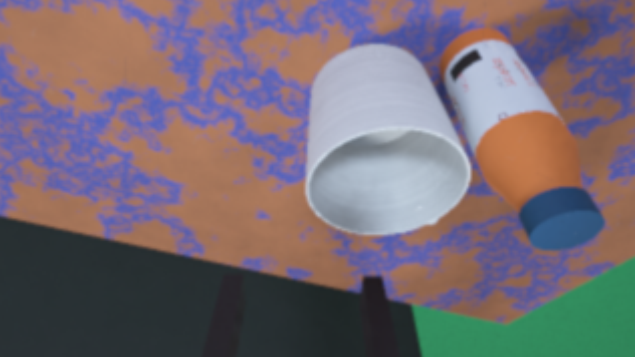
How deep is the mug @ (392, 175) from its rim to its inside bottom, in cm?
about 7.7 cm
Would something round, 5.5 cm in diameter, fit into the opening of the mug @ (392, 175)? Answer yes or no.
yes
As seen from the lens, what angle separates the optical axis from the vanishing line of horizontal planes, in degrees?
about 42 deg
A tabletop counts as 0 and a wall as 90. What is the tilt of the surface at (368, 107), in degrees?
about 88 deg
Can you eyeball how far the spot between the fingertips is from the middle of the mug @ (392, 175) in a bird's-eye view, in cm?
about 7.9 cm
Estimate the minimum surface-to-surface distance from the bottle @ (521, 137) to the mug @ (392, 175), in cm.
about 0.4 cm
